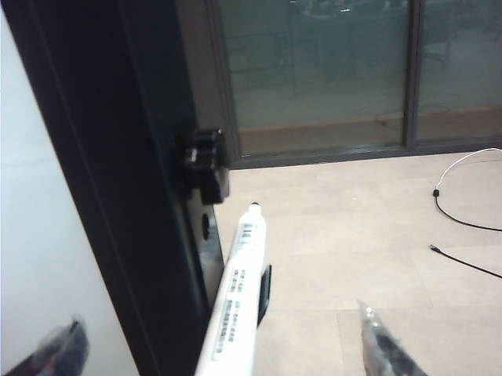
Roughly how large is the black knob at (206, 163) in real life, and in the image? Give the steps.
Physical size ≈ 2.2 cm
Endpoints: (206, 130), (206, 204)
Size in pixels = 204 − 130 = 74 px
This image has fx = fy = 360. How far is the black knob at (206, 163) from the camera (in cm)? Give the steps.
Distance from the camera = focal length × physical size / size in pixels = 360 × 2.2 / 74 = 10.7 cm
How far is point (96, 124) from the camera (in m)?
0.09
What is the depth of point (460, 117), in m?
2.00
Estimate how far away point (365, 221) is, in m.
1.62
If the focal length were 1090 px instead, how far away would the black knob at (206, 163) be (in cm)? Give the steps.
Distance from the camera = focal length × physical size / size in pixels = 1090 × 2.2 / 74 = 32.4 cm
